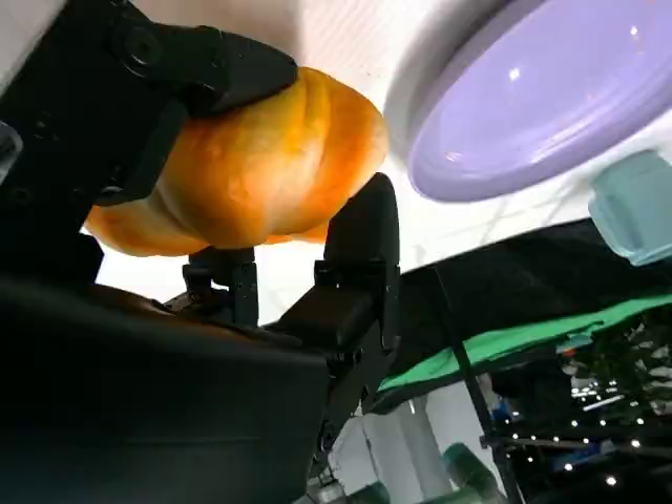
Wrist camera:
The camera sees the plate at <536, 100> at a depth of 25.5 cm.
The Euclidean distance from the plate at <536, 100> to the spot at pixel <405, 445> measures 146.1 cm.
The spot at pixel <447, 433> and the spot at pixel <604, 292> are 89.1 cm apart.
The vector from the spot at pixel <594, 235> to the spot at pixel <404, 314> has a length of 45.3 cm.
The direct distance between the spot at pixel <434, 149> and the spot at pixel <552, 135> works out to 10.0 cm.
Of the spot at pixel <405, 445> and the spot at pixel <404, 314>, the more remote from the camera is the spot at pixel <405, 445>.
